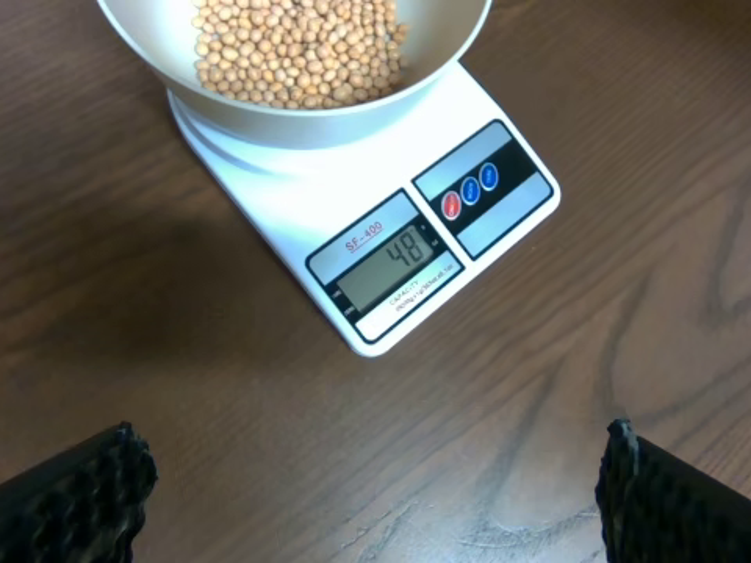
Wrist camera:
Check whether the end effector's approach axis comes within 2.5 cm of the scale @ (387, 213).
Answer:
Yes.
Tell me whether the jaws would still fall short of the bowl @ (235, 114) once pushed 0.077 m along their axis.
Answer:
Yes.
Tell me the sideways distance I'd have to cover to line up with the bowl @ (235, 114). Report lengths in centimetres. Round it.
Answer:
Left: 5 cm.
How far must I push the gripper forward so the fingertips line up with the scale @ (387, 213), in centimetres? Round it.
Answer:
~19 cm.
